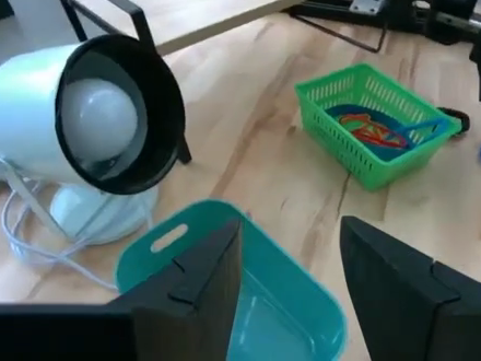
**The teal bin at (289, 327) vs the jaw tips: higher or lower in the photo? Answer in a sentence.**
In the photo, the teal bin at (289, 327) appears lower than the jaw tips.

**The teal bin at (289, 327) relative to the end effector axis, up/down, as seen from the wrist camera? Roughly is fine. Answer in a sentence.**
In the end effector frame, the vertical misalignment between the approach axis and the teal bin at (289, 327) is 155 millimeters down.

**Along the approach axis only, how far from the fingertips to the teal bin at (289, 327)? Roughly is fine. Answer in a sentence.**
Only counting the approach direction, the teal bin at (289, 327) is forward of the fingertip plane by 118 millimeters.

